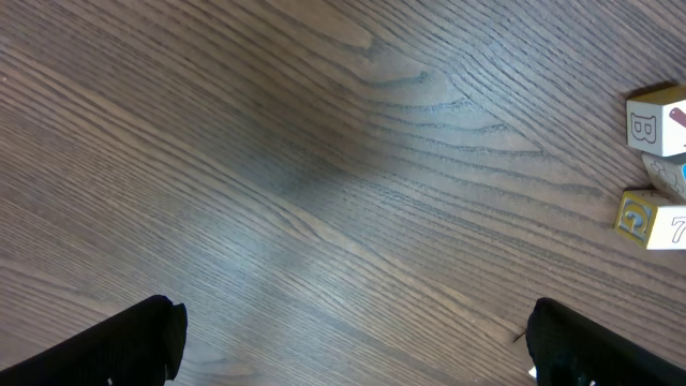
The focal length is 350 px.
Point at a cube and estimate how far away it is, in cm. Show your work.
Location: (656, 110)
Endpoints: (655, 92), (655, 153)
Apparent size = 153 - 92 = 61 px
Physical size ≈ 3.6 cm
Depth = focal length · physical size / apparent size = 350 · 3.6 / 61 = 20.7 cm
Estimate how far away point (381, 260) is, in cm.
26.4
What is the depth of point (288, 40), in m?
0.211
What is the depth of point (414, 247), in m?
0.258
